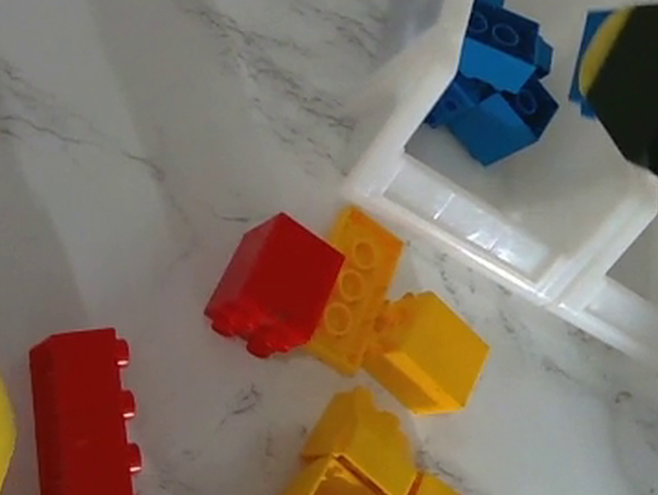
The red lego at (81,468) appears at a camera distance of 8.4 in.
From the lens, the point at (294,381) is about 11.5 in away.
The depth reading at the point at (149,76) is 11.4 in.
